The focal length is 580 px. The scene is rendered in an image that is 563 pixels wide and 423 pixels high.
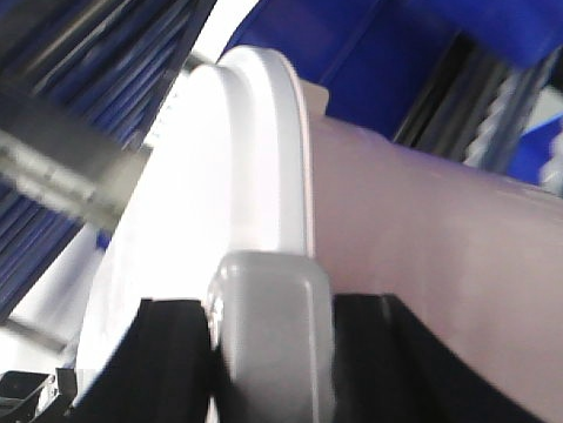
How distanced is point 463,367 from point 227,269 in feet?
0.137

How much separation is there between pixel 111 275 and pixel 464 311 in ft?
0.559

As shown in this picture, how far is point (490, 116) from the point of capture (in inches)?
28.09

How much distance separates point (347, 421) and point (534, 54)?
0.620 m

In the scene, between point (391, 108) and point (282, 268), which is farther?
point (391, 108)

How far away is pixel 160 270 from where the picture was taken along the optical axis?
0.190 m

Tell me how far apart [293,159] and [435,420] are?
6.5 cm

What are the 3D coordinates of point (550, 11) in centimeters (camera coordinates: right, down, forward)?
(25.5, -19.1, 55.8)

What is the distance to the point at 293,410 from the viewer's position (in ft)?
0.313

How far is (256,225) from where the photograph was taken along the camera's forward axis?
11.9 cm

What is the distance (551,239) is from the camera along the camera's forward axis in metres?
0.182

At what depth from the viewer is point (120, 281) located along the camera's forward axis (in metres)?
0.244

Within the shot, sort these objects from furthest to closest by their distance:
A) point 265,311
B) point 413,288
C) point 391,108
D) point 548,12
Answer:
point 391,108
point 548,12
point 413,288
point 265,311

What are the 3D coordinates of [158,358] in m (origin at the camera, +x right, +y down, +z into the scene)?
(-0.019, 0.023, 0.092)

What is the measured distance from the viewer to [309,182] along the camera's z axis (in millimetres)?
129

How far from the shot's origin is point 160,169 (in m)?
0.224

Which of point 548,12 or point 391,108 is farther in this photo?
point 391,108

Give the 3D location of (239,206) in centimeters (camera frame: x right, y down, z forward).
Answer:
(-0.9, -0.1, 12.6)

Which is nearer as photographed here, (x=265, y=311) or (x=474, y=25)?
(x=265, y=311)

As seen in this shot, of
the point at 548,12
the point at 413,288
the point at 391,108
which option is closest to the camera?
the point at 413,288

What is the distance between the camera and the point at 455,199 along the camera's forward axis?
6.90 inches

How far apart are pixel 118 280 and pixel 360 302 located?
167 millimetres
